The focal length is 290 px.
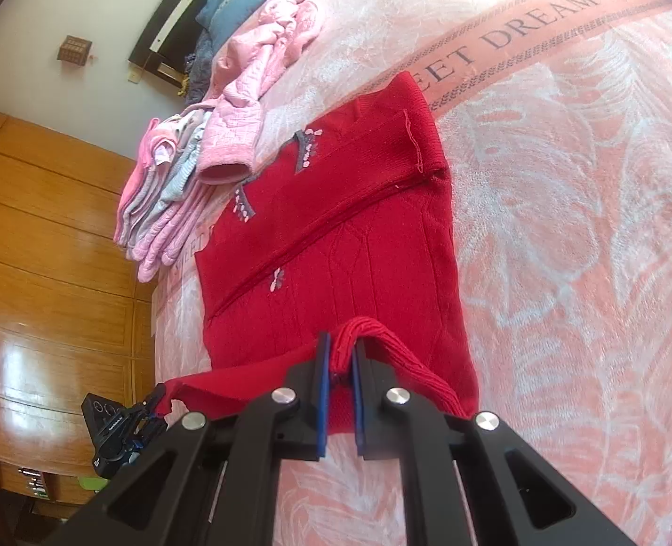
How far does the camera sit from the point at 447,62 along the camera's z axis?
259 mm

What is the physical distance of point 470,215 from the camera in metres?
0.22

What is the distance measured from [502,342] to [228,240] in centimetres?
44.6

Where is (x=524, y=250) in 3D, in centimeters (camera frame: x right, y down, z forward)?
(14.1, -1.6, 18.2)

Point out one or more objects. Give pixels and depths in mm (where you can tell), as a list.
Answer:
- pink quilted jacket (263, 79): 564 mm
- blue pillow (235, 4)
- dark headboard (174, 12)
- red sweater (339, 224): 308 mm
- bed (574, 243): 155 mm
- wooden wardrobe (33, 268)

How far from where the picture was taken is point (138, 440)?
0.29m

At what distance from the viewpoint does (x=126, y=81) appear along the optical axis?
1210mm

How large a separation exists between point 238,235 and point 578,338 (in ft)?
1.53

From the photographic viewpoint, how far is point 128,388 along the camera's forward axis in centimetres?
132.4

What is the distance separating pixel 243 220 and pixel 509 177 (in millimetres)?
400

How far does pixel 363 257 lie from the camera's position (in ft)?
0.91

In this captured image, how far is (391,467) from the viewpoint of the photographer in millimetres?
208

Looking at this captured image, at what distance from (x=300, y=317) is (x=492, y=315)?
0.669ft

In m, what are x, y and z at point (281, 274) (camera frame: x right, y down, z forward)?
(-0.067, 0.001, 0.355)

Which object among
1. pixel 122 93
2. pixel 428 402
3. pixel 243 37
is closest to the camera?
pixel 428 402

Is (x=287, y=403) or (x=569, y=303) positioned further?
(x=569, y=303)

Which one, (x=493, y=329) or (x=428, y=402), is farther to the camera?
(x=493, y=329)

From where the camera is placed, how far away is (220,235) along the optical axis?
510 millimetres
